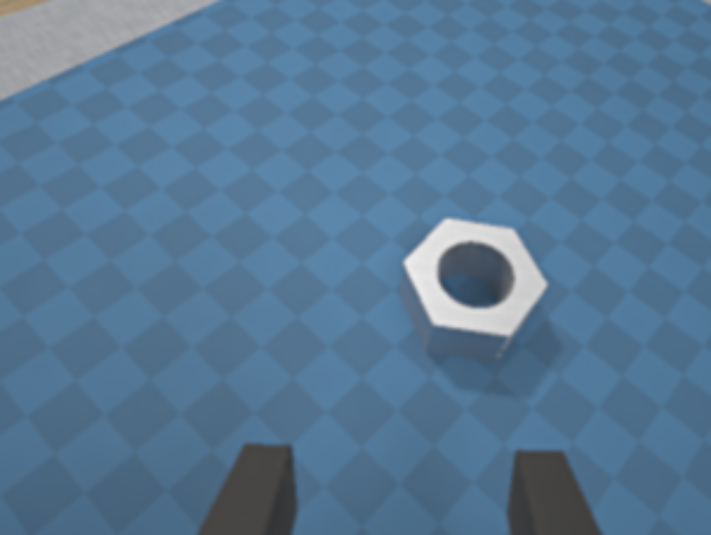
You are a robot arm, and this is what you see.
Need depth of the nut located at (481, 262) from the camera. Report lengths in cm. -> Its depth is about 17.7 centimetres.
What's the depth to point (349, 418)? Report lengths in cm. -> I'd estimate 15.9 centimetres.
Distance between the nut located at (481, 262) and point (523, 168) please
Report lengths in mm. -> Around 58 millimetres, point to point.
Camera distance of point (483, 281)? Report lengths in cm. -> That's 18.4 centimetres.
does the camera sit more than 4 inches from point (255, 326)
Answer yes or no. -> Yes.
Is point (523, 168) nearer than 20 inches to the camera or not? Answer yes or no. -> Yes.
